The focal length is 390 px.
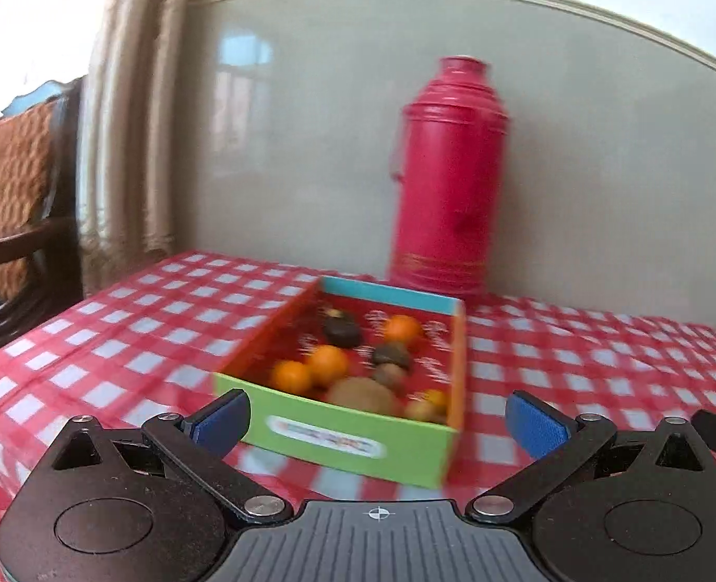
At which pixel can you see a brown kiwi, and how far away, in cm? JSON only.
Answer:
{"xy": [361, 395], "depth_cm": 27.0}

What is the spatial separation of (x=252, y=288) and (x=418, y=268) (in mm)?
236

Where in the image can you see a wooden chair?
[9, 210]

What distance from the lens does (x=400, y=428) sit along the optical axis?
224mm

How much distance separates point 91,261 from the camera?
24.58 inches

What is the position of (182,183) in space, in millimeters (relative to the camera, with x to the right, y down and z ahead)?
(-357, -217, 718)

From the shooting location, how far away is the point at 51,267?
0.63m

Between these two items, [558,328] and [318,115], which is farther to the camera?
[318,115]

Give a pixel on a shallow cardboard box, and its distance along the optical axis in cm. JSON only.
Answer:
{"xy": [348, 437], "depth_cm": 23.5}

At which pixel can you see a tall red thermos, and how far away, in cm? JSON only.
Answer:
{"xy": [450, 174], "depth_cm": 46.3}

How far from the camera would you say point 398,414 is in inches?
10.46

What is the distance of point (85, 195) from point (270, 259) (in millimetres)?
393

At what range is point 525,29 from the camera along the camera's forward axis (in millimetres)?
505

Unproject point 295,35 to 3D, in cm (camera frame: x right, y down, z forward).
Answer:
(-11.9, -45.9, 59.0)

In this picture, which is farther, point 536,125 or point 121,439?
point 536,125

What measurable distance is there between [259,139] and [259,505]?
0.70 meters

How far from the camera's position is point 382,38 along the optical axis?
56.4 centimetres

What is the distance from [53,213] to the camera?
631 mm

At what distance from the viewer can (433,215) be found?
488 millimetres

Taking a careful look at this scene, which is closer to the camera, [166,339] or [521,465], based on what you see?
[521,465]

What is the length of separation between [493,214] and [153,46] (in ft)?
2.23
